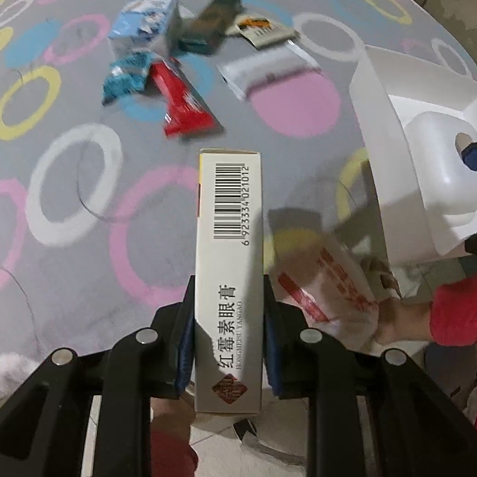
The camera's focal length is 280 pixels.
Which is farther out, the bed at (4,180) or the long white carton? The bed
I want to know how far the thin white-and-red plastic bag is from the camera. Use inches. 21.9 inches
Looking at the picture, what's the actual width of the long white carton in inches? 0.9 inches
